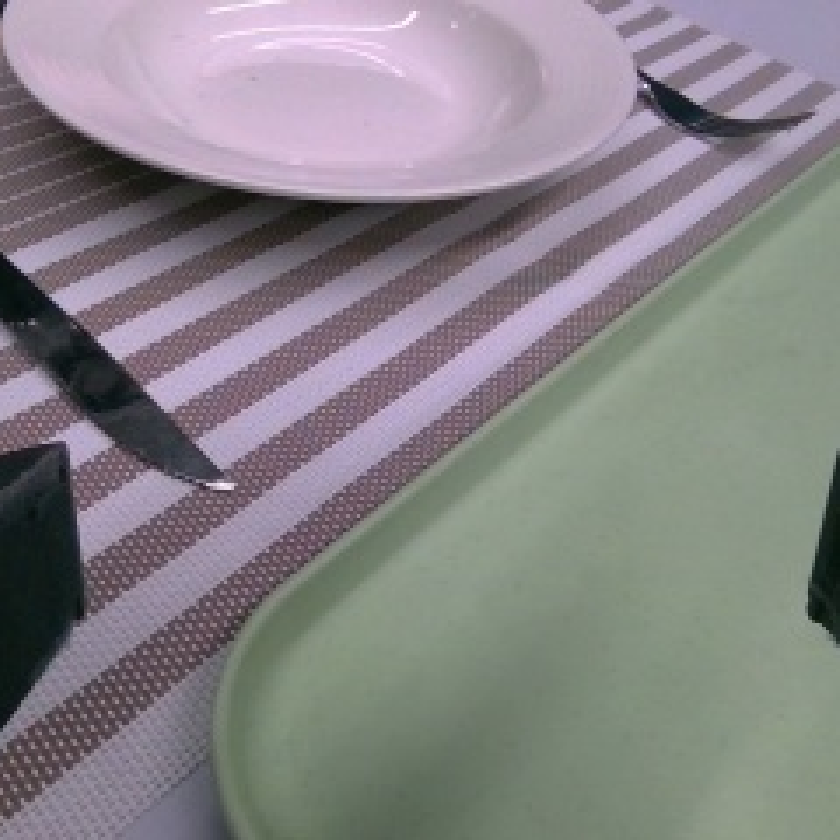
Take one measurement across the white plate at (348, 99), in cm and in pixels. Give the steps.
Real size ≈ 17.9 cm
Edge pixels: (40, 99), (631, 99)
Size in pixels = 631 - 40 = 591 px
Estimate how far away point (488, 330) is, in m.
0.219
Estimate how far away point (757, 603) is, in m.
0.168
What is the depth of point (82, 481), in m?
0.173
